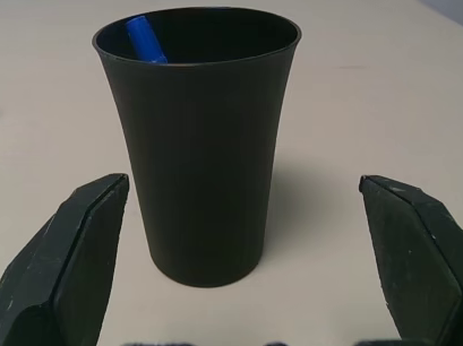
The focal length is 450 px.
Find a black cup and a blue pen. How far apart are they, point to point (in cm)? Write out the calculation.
Black cup: pixel (200, 138), depth ~ 17.1 cm
Blue pen: pixel (145, 40), depth ~ 20.2 cm
Difference in the image plane ~ 5.2 cm
Depth difference = 20.2 - 17.1 = 3.1 cm
Straight-line distance = sqrt(difference in the image plane**2 + depth difference**2) = sqrt(5.2**2 + 3.1**2) = 6.1 cm
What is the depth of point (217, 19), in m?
0.218
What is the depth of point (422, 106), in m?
0.377
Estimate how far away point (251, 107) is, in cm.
17.0
